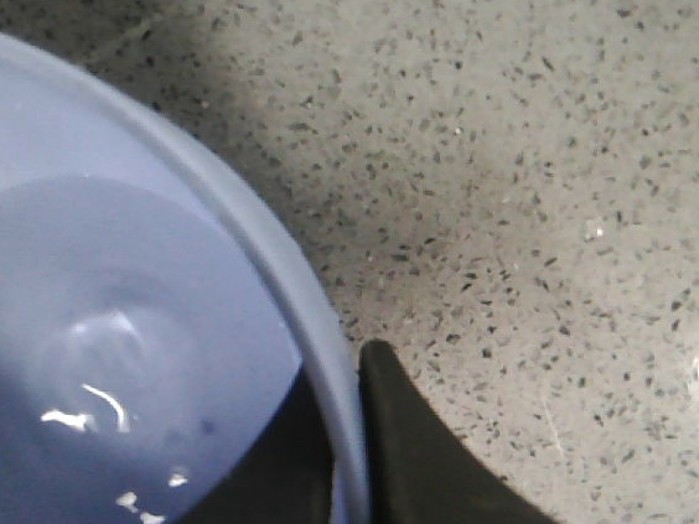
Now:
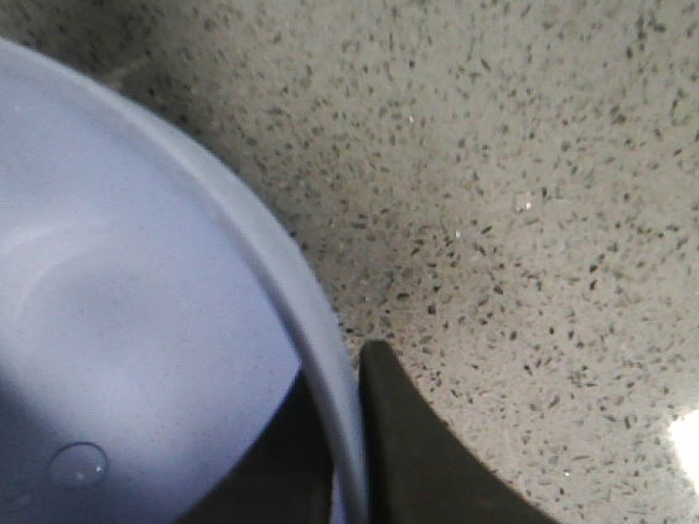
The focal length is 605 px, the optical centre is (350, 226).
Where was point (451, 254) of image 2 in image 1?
[509, 290]
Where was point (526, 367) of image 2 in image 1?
[596, 417]
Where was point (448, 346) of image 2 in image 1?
[506, 393]
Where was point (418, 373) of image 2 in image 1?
[472, 423]
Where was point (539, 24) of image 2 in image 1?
[614, 11]
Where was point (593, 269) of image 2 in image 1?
[676, 306]
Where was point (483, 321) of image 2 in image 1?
[547, 366]
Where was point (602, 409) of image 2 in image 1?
[684, 464]
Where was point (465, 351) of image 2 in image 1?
[526, 399]
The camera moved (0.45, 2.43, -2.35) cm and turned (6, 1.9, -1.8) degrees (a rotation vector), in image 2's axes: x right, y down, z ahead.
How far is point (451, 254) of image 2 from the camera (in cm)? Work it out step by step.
Same point in image 1: (509, 290)
Lens distortion: small
With the camera's turn undone = (509, 290) rotated by (-6, -1.9, 1.8) degrees = (487, 359)
Shift in y = 359 - 254 = 105 px
Pixels from centre = 359 - 226 = 133 px
Depth = (focal length · move down - pixels from centre · move ahead) / shift = (605 · 2.43 - 133 · (-2.35)) / 105 = (1470.15 - (-312.55)) / 105 = 1782.7 / 105 = 17.0 cm
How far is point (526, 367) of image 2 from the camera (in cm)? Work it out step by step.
Same point in image 1: (596, 417)
Lens distortion: small
With the camera's turn undone = (596, 417) rotated by (-6, -1.9, 1.8) degrees = (575, 494)
Shift in y = 494 - 367 = 127 px
Pixels from centre = 494 - 226 = 268 px
Depth = (focal length · move down - pixels from centre · move ahead) / shift = (605 · 2.43 - 268 · (-2.35)) / 127 = (1470.15 - (-629.8)) / 127 = 2099.95 / 127 = 16.5 cm
